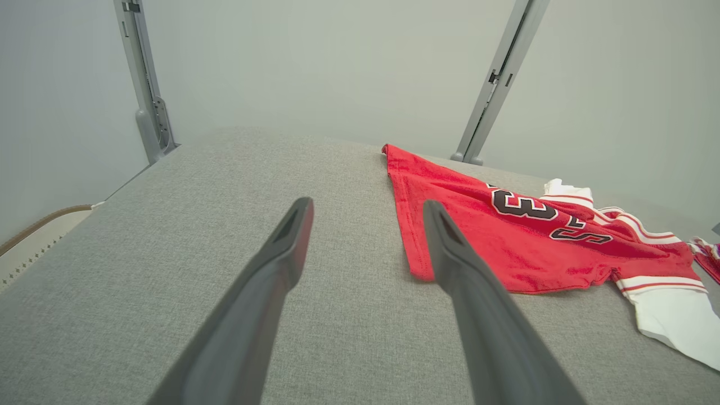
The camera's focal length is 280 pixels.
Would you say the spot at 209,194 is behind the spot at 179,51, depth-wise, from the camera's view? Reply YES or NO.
NO
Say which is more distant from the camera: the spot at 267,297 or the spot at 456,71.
Looks like the spot at 456,71.
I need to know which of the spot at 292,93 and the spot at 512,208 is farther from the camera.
The spot at 292,93, it's more distant.
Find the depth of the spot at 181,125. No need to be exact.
I'd say 36 inches.
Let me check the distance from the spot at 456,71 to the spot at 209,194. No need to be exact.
I get 28 inches.
